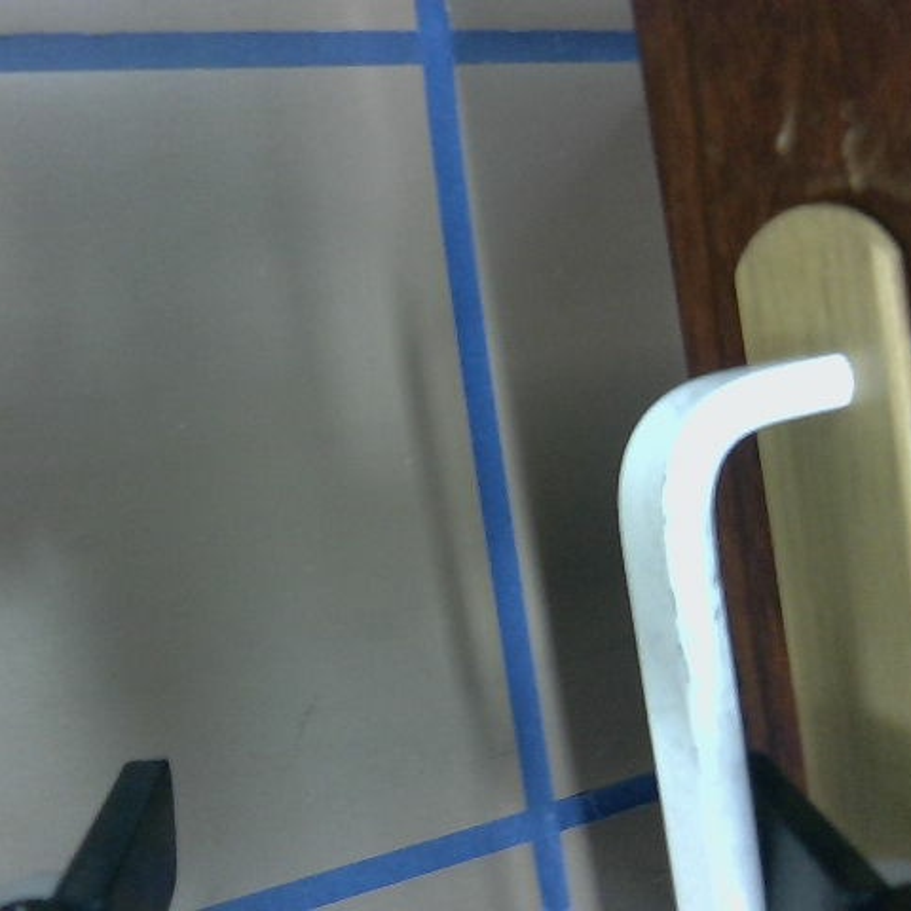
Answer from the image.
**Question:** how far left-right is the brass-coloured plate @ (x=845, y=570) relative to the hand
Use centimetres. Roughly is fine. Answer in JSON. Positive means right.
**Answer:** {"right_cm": 6}

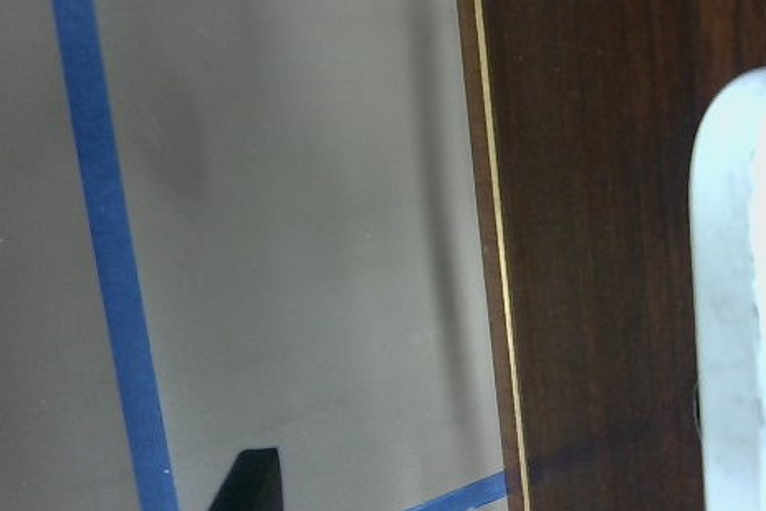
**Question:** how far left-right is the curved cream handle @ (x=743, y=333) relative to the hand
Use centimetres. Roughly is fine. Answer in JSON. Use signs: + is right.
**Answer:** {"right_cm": 3}

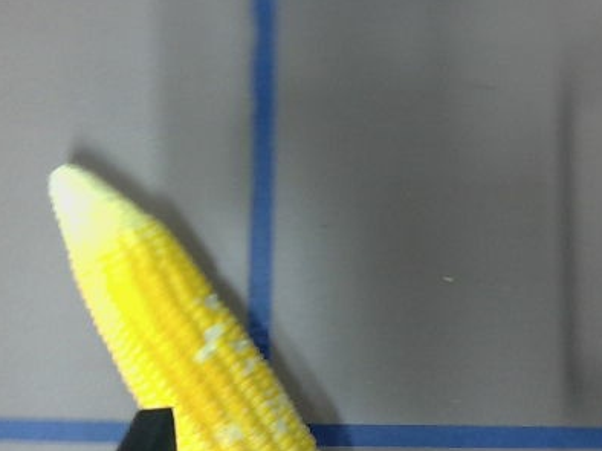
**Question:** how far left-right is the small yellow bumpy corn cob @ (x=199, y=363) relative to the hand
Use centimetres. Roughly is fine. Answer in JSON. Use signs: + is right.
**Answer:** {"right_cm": -7}

